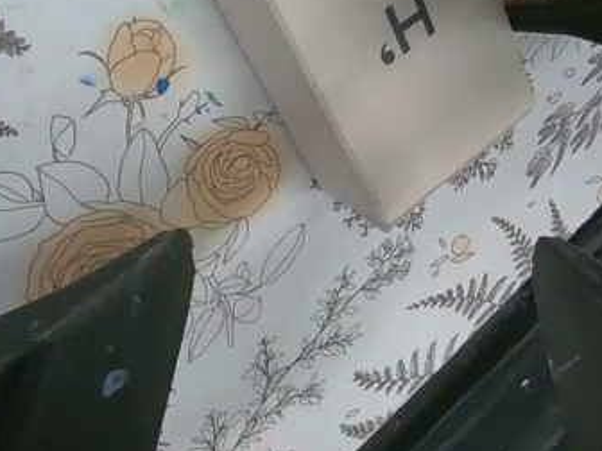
Where would you grab the floral cloth at pixel (36, 97), its right or left side, to pull it in toward the middle of the image?
right
Does moving the floral cloth at pixel (36, 97) to the image centre require increasing its x-coordinate?
yes
